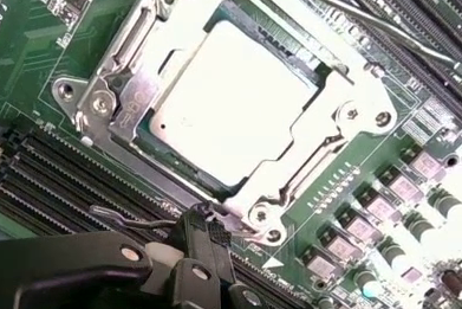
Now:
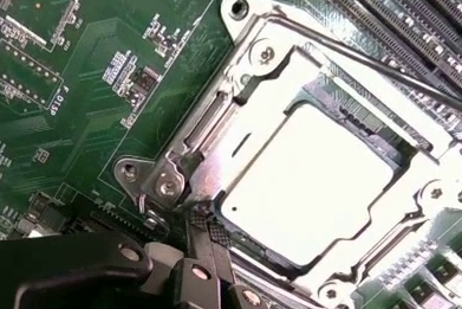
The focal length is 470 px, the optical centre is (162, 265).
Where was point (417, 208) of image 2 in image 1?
[338, 132]
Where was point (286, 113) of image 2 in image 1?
[206, 30]
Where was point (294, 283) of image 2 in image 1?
[225, 205]
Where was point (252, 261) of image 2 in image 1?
[187, 183]
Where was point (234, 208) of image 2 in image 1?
[163, 126]
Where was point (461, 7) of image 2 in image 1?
out of view
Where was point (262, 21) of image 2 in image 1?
out of view
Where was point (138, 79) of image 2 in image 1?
out of view
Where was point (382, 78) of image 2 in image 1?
out of view
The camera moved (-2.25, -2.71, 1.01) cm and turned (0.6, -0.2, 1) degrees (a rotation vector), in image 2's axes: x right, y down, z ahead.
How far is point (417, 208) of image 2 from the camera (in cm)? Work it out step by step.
In image 1: (338, 132)
Lens distortion: small
Without the rotation = (338, 132) rotated by (-0.6, 0.2, -1) degrees = (337, 134)
Shift in x = 337 - 417 = -80 px
Pixels from centre = 337 - 162 = 175 px
Depth = (focal length * move right - pixels from centre * move ahead) / shift = (470 * (-2.25) - 175 * 1.01) / (-80) = (-1057.5 - 176.75) / (-80) = -1234.25 / (-80) = 15.4 cm
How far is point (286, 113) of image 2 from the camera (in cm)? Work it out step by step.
In image 1: (206, 30)
Lens distortion: small
Without the rotation = (206, 30) rotated by (-0.6, 0.2, -1) degrees = (203, 35)
Shift in x = 203 - 286 = -83 px
Pixels from centre = 203 - 162 = 41 px
Depth = (focal length * move right - pixels from centre * move ahead) / shift = (470 * (-2.25) - 41 * 1.01) / (-83) = (-1057.5 - 41.41) / (-83) = -1098.91 / (-83) = 13.2 cm
